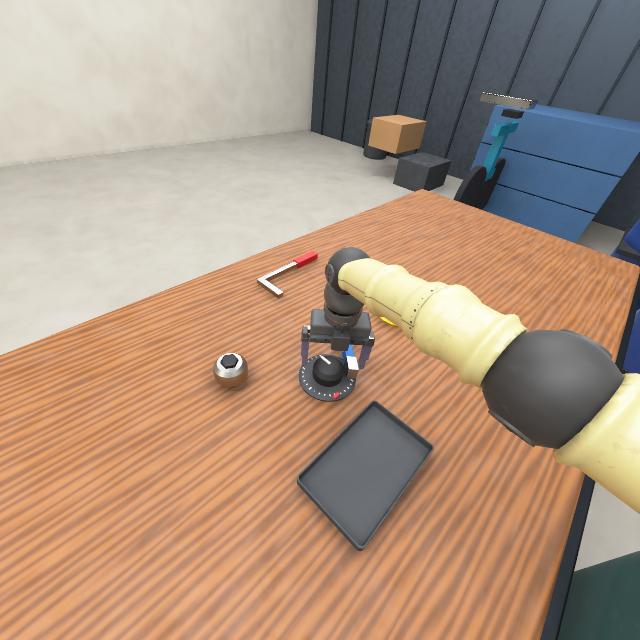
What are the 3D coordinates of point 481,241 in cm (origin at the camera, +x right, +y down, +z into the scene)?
(65.7, -31.9, 127.0)

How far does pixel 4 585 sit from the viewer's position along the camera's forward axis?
1.311 feet

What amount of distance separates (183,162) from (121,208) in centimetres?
150.7

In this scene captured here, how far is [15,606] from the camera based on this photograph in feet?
1.268

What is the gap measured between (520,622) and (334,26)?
6710 millimetres

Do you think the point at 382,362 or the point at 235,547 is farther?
the point at 382,362

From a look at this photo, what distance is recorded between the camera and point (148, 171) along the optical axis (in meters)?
3.723

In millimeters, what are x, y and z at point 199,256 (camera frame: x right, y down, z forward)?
(-949, -500, 2458)

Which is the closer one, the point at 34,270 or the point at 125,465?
the point at 125,465

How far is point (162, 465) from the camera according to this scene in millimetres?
524

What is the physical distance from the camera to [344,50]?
494.6 cm

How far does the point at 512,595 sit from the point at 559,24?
16.549ft

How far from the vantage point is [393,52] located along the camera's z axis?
4.480 meters

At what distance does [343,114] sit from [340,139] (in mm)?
395

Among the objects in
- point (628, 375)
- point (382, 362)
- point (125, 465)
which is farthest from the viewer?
point (382, 362)

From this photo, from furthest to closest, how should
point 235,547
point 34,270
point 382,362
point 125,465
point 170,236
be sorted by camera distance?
point 170,236, point 34,270, point 382,362, point 125,465, point 235,547

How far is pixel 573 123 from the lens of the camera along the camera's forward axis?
2.836 meters

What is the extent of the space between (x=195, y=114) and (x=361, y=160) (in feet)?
8.336

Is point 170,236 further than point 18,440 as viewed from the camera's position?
Yes

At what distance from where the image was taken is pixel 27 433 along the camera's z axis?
543 mm

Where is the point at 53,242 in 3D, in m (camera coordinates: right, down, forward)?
(-2.070, -0.602, 2.423)

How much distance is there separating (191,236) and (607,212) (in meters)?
4.626

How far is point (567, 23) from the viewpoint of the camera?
3.247 meters
